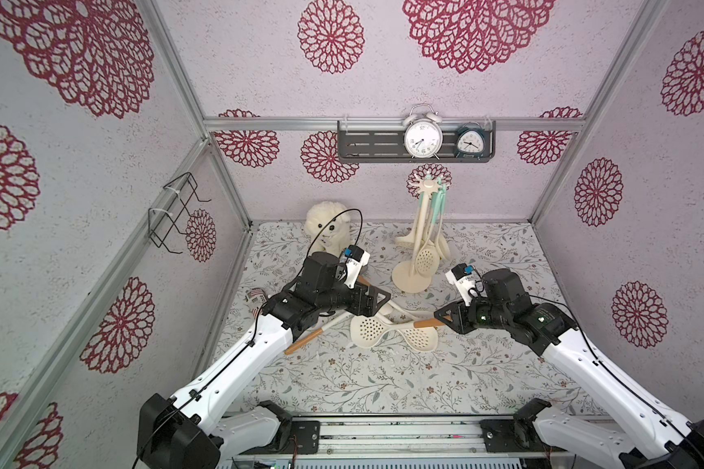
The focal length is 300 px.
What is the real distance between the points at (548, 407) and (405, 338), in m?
0.381
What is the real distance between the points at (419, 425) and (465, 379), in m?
0.179
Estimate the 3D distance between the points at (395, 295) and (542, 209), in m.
0.702
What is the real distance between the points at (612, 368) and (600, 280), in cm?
57.5
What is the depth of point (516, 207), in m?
1.239
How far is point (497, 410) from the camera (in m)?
0.799
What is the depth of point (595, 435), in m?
0.524
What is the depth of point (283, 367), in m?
0.867
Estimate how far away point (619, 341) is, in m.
0.859
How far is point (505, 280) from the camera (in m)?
0.555
